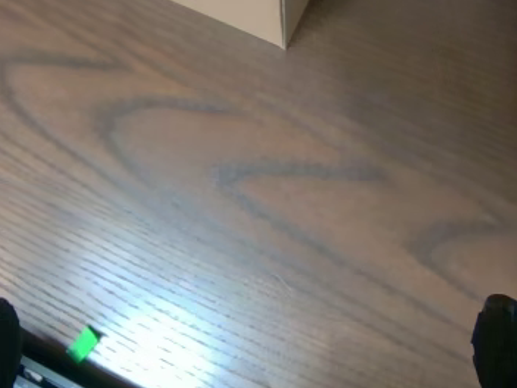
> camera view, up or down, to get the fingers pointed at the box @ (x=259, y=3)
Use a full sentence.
Judging by the wrist camera, the tool tip reaches alignment with the box by moving up.
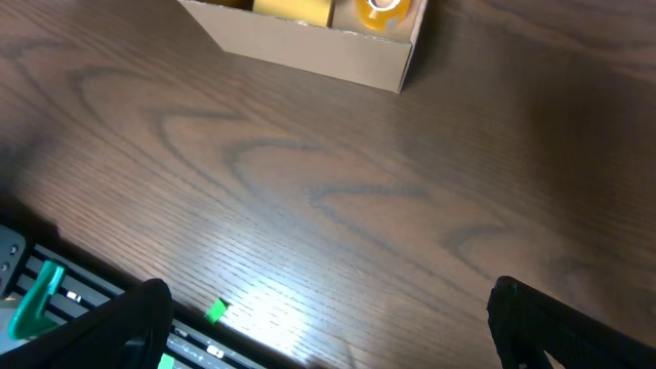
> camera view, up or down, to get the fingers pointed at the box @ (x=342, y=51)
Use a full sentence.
Judging by the wrist camera, the tool tip reaches alignment with the box by moving up.
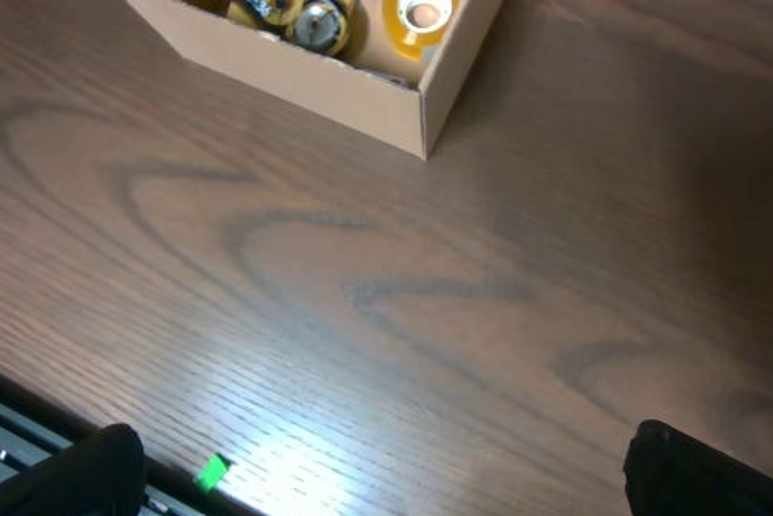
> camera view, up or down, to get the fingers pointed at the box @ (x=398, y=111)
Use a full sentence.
Judging by the wrist camera, the tool tip reaches alignment with the box by moving up.
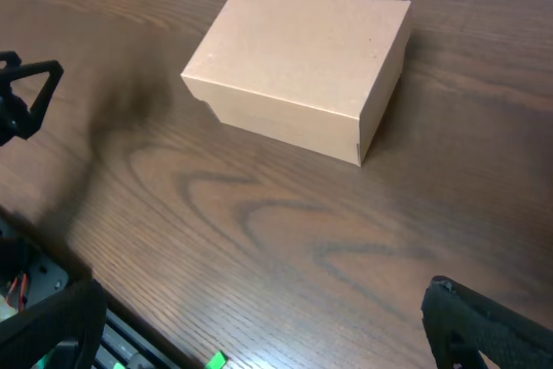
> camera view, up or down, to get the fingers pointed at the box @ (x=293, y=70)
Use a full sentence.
Judging by the wrist camera, the tool tip reaches alignment with the box by moving up.
